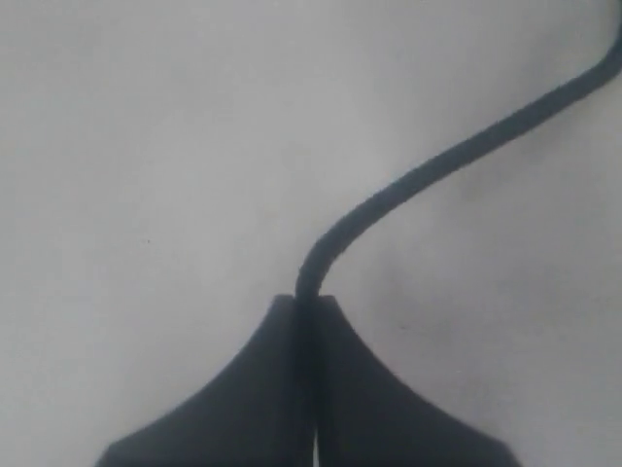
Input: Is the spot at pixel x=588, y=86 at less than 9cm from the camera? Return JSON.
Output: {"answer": false}
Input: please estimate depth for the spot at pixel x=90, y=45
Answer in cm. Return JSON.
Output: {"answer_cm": 24.9}
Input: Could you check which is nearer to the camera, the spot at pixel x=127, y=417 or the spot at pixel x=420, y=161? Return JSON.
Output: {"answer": "spot at pixel x=420, y=161"}
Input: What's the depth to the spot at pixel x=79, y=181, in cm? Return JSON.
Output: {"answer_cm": 24.5}
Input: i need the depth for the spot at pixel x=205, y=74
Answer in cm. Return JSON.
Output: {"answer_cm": 22.5}
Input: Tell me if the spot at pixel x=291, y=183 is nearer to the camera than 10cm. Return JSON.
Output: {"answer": false}
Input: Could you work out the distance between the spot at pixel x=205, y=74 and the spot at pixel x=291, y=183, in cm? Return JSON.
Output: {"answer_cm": 6.9}
